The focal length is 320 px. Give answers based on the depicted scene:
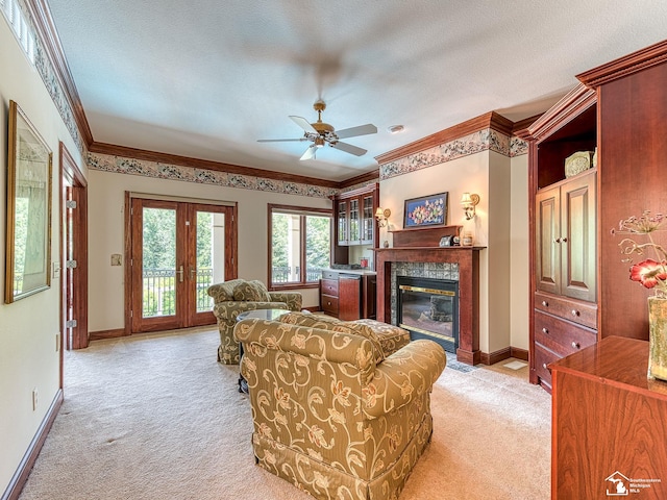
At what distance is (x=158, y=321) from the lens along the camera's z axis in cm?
501

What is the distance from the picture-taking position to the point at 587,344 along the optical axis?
235 cm

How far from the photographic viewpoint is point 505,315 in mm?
3848

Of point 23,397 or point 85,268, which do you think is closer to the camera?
point 23,397

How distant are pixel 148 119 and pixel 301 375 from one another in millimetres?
3528

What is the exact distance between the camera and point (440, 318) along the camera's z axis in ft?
13.8

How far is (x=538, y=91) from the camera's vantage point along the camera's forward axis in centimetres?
298

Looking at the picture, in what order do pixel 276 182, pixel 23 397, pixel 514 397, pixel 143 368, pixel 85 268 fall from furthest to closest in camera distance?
pixel 276 182, pixel 85 268, pixel 143 368, pixel 514 397, pixel 23 397

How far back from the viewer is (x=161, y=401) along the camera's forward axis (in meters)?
2.72

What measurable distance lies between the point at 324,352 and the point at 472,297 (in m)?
2.73

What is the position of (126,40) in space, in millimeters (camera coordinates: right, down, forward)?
(-1455, -1477, 2285)

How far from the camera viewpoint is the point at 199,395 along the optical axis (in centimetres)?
283

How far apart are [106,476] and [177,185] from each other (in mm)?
4194

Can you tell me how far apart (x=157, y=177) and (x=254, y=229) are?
1.71 meters

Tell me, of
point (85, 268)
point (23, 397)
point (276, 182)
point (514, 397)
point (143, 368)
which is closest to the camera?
point (23, 397)

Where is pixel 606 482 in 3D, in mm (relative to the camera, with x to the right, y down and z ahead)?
(958, 819, 1143)

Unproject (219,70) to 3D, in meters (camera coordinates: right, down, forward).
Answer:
(-0.94, -1.48, 2.67)

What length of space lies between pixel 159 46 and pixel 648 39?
3.45 m

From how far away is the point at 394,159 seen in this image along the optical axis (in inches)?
190

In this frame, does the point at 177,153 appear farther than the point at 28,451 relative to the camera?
Yes

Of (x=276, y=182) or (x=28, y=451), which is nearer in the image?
(x=28, y=451)

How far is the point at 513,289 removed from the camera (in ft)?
12.7

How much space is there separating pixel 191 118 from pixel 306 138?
1439mm
